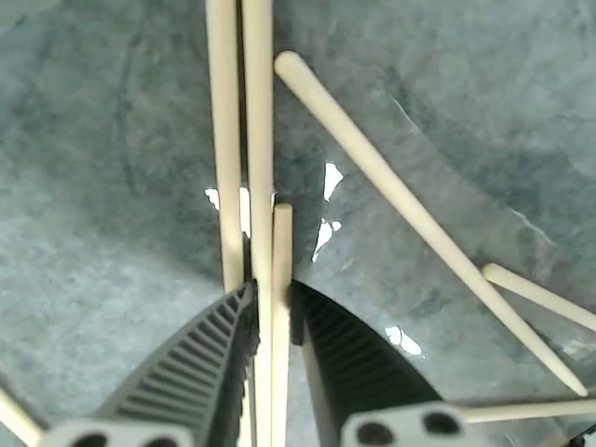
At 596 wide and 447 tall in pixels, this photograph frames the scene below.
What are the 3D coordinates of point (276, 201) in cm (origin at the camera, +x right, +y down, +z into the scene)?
(-0.5, -0.6, 11.0)

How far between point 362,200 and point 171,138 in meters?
0.052

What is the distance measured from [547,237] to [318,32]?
100 mm

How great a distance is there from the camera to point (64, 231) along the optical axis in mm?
103

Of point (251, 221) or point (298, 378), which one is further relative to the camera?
point (298, 378)

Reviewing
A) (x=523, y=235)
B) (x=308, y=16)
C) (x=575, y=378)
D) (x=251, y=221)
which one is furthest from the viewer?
(x=575, y=378)

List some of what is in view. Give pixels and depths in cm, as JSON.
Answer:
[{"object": "slanting chopstick", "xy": [418, 218], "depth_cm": 12.1}]

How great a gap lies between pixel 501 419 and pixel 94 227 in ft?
0.618

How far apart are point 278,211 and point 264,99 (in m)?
0.030

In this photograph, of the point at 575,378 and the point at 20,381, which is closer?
the point at 20,381

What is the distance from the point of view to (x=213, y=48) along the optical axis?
86 mm

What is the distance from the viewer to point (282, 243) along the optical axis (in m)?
0.113

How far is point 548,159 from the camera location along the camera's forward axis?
0.390ft

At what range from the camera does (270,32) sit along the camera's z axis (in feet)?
0.283

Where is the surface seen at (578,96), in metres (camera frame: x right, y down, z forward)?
(0.073, -0.033, 0.109)

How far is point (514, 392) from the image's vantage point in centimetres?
18.5

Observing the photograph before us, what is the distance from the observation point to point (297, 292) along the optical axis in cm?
11.5

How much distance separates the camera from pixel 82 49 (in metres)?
0.082
